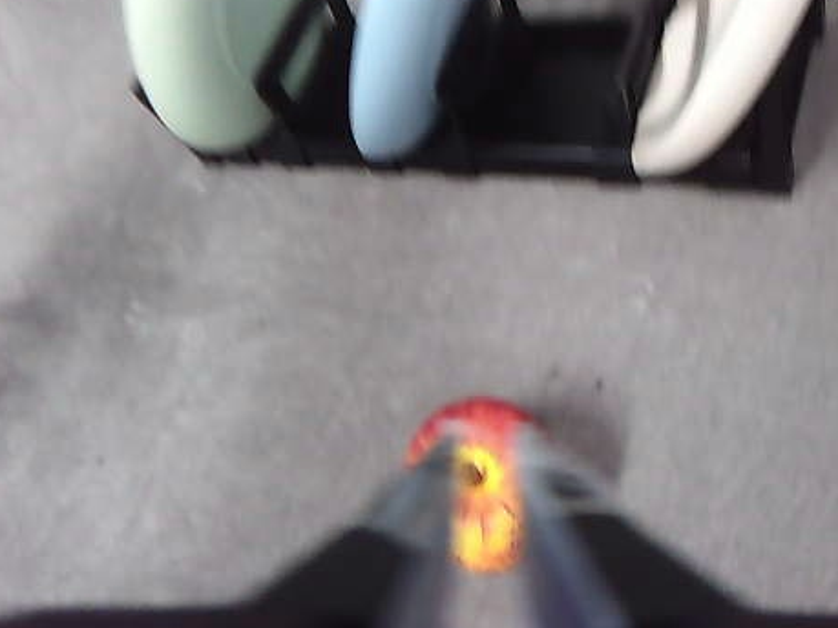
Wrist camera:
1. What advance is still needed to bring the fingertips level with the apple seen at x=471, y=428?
The apple seen at x=471, y=428: 18.3 cm.
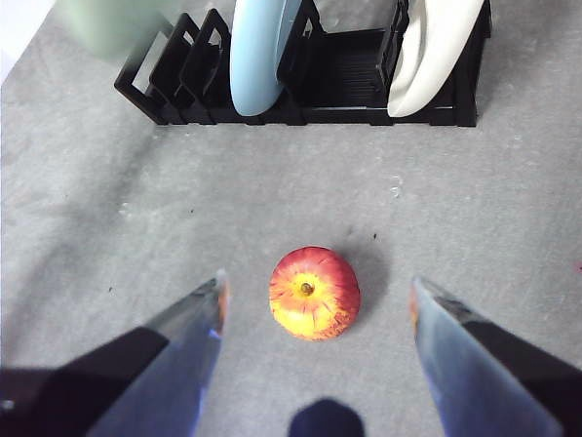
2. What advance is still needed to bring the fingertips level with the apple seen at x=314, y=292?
The apple seen at x=314, y=292: 16.5 cm.
